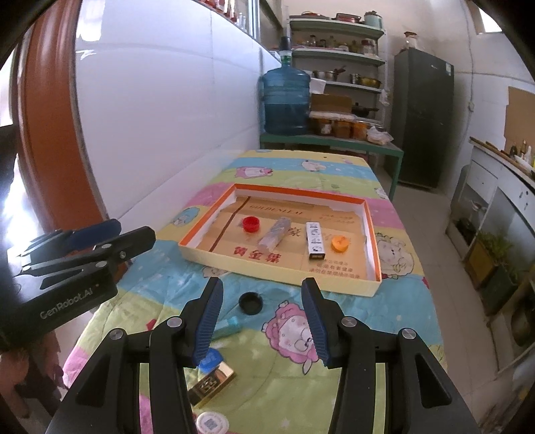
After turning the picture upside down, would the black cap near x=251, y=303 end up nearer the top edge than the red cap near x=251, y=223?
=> yes
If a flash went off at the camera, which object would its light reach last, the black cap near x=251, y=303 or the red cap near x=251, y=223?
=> the red cap
